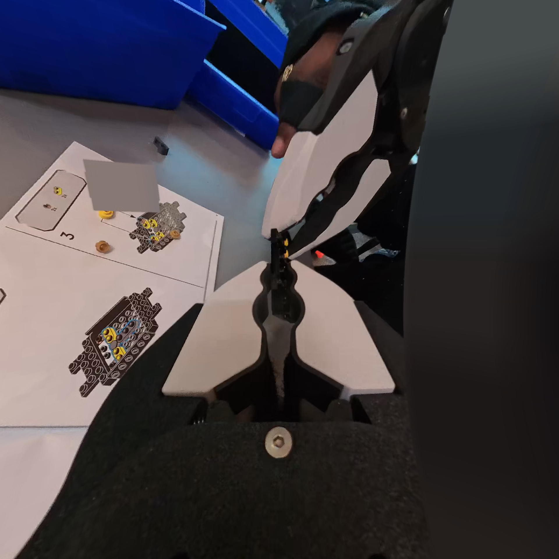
Prompt: Along the viewing direction, how far away is the black plate at (x=277, y=272)? Round it.
Response: Approximately 13 cm

Prompt: What is the distance between the camera and pixel (x=146, y=425)? Round it.
Response: Approximately 6 cm

Prompt: Which is closer to the camera if you compare pixel (x=350, y=281) and pixel (x=219, y=57)?
Response: Pixel (x=350, y=281)

Prompt: Camera-to-pixel (x=44, y=286) range? Round it.
Response: Approximately 13 cm

Prompt: Depth reading at pixel (x=346, y=295)? Round it.
Response: Approximately 10 cm

